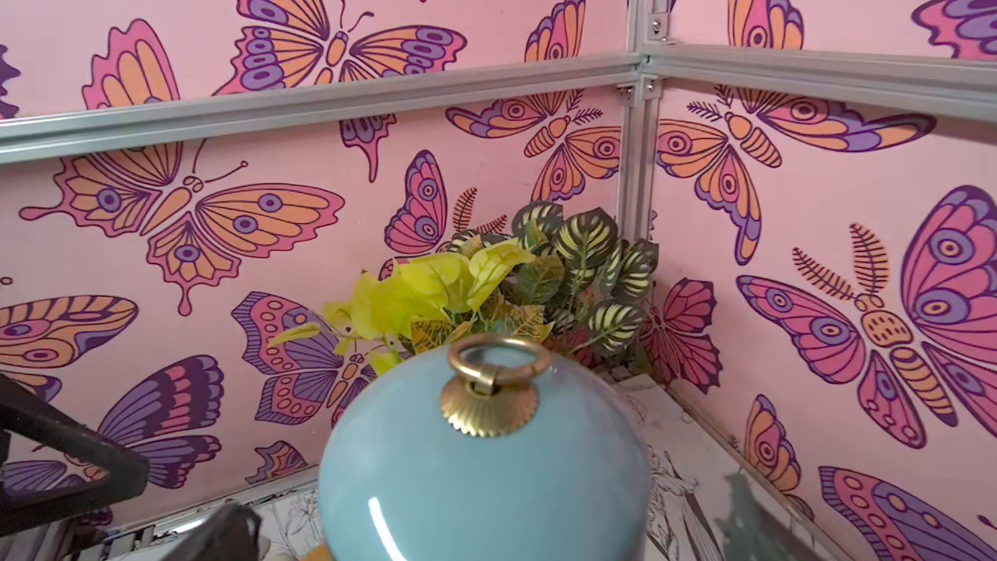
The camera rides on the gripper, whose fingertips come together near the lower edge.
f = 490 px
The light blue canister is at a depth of 8.8 centimeters.
